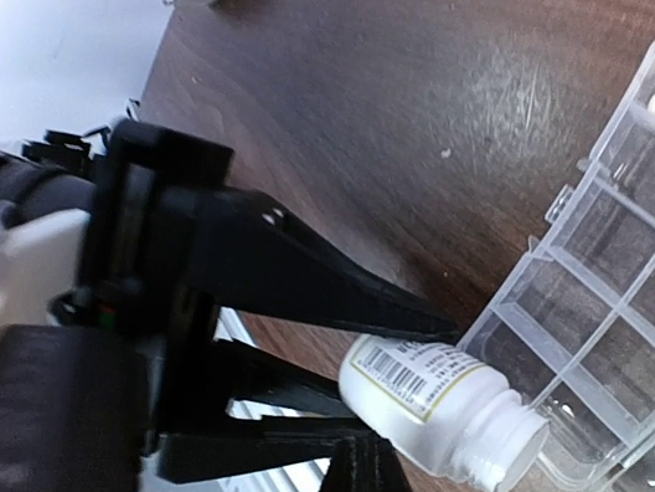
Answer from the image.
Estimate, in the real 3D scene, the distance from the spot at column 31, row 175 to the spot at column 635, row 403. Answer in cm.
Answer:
19.8
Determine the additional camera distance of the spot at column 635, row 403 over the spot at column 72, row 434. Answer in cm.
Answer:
6.2
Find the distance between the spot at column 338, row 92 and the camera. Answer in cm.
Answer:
21.3
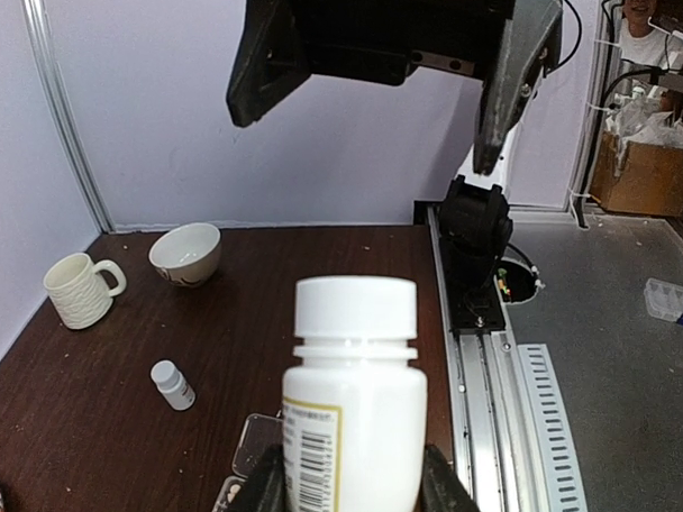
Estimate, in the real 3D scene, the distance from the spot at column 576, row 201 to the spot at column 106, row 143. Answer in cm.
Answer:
95.1
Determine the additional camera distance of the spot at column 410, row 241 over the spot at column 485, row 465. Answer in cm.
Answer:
30.0
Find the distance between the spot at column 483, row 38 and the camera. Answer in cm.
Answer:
14.0
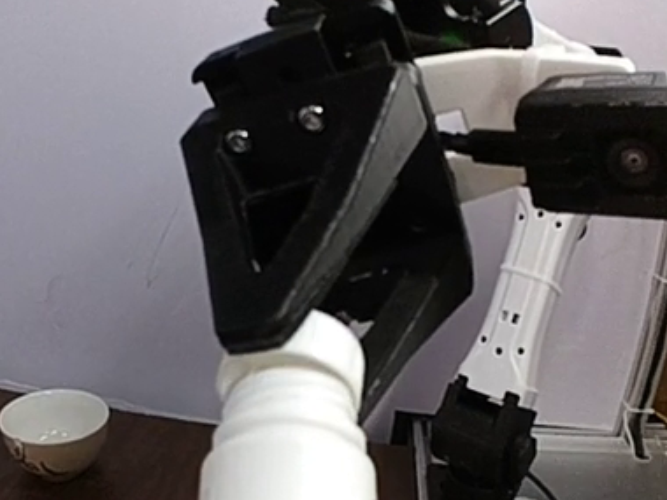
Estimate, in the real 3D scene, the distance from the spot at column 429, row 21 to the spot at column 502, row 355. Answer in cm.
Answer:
29.8
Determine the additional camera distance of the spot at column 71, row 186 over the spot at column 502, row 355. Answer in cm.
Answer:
23.8
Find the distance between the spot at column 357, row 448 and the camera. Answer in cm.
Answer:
9.8
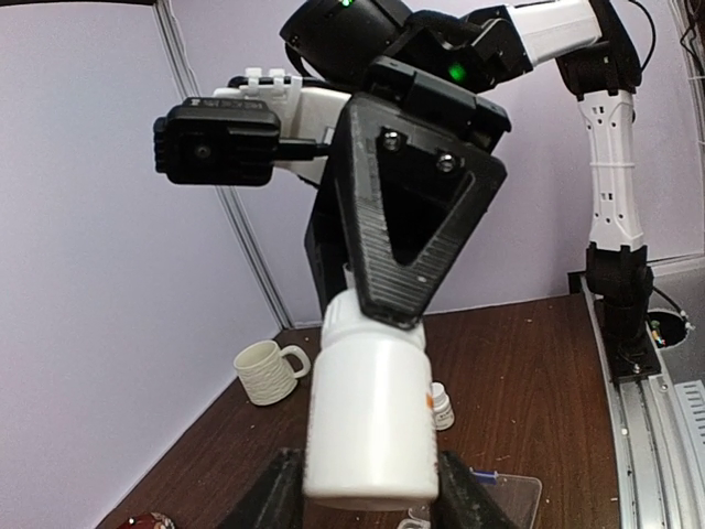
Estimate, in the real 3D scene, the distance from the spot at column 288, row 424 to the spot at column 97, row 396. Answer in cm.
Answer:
34.9
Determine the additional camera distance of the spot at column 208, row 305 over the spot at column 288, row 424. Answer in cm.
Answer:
22.5
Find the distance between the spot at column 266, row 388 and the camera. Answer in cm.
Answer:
61.8
